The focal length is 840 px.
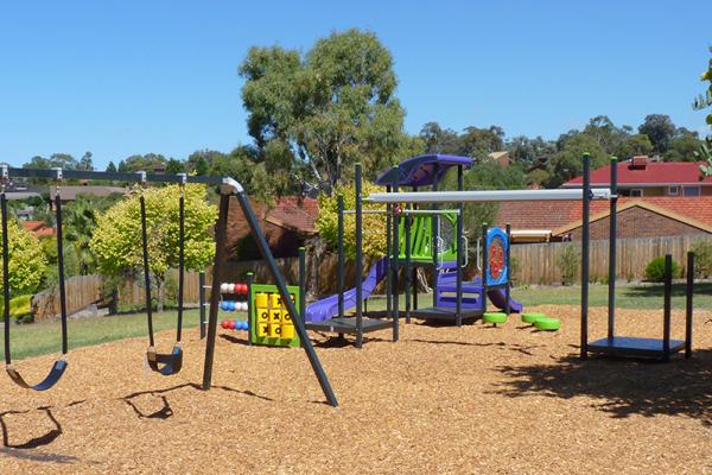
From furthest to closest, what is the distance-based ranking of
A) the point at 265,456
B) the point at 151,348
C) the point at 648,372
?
the point at 648,372 → the point at 151,348 → the point at 265,456

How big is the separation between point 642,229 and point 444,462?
33.1m

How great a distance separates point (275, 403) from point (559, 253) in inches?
980

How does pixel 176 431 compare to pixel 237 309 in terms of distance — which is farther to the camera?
pixel 237 309

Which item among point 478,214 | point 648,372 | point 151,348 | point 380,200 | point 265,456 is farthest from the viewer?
point 478,214

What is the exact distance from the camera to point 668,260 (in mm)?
9680

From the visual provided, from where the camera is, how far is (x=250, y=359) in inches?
409

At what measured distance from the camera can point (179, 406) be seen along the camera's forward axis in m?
7.67

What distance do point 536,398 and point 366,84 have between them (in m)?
24.7

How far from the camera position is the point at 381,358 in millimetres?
10359

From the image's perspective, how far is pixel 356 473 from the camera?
18.1 ft

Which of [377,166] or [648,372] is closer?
[648,372]

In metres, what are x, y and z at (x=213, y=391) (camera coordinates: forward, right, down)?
(8.34, -1.42, 1.53)

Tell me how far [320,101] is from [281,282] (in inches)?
940

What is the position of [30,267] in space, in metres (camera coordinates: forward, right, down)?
(30.45, -11.81, 1.10)

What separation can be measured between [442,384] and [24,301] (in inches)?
931

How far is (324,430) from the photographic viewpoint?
6.63m

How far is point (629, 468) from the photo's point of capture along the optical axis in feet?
18.1

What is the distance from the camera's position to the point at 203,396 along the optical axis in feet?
26.6

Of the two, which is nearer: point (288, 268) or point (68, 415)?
point (68, 415)

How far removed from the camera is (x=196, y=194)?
27.9 m

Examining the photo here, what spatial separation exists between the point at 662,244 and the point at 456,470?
28680mm

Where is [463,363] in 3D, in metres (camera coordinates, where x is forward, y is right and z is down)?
(9.85, 1.26, 1.48)
